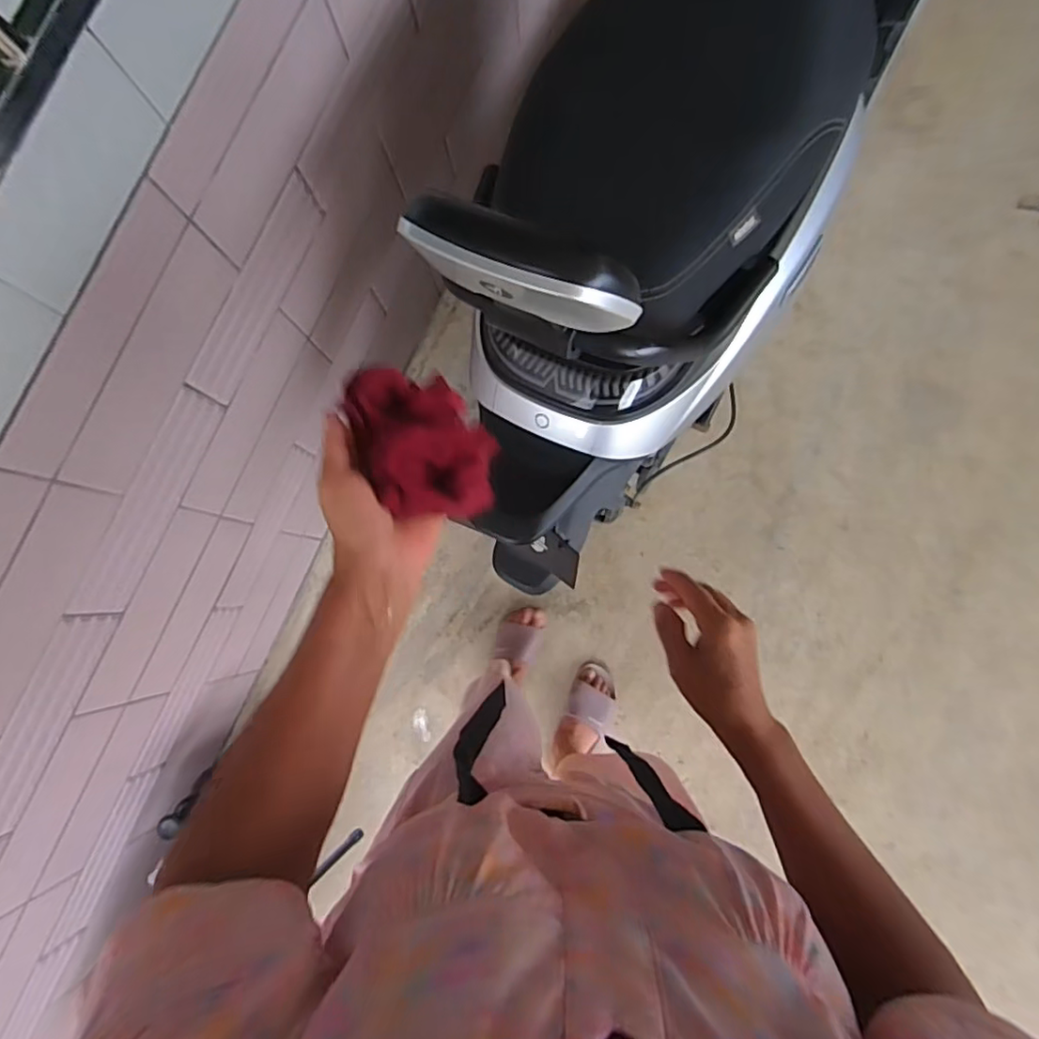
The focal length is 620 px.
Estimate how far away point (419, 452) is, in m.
0.410
